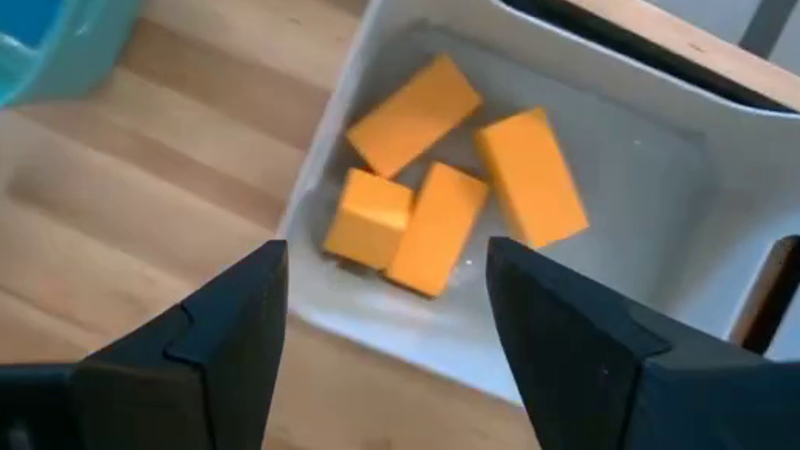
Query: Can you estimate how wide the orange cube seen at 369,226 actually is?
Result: ~30 mm.
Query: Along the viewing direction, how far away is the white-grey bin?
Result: ~255 mm.
